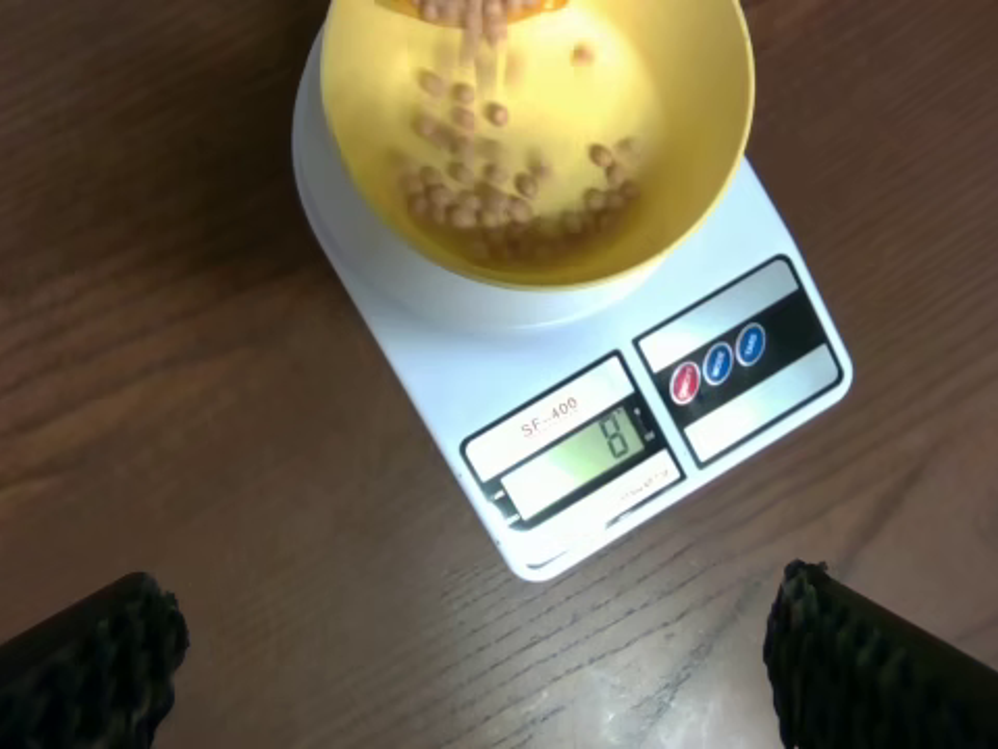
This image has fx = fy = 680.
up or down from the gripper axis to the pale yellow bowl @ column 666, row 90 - Up.
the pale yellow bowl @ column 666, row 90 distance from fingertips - 181mm.
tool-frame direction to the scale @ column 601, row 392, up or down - Down.
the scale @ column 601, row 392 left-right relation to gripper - Right.
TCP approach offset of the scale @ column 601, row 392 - 147mm.
